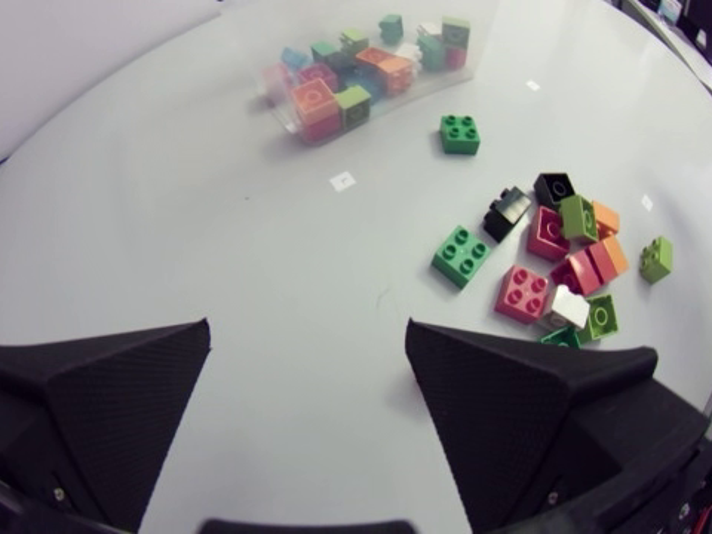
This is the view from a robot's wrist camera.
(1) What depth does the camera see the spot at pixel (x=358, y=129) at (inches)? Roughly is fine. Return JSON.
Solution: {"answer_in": 12}
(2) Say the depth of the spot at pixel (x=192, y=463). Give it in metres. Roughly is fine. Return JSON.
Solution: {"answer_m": 0.19}
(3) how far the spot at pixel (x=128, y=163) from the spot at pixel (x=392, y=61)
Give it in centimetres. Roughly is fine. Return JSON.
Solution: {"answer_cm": 30}
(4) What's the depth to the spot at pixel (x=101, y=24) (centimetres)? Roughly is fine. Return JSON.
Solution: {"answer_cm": 32}
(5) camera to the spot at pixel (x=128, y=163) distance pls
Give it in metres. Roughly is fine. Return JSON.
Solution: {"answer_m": 0.31}
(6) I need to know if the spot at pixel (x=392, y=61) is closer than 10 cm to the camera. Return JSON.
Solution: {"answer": false}
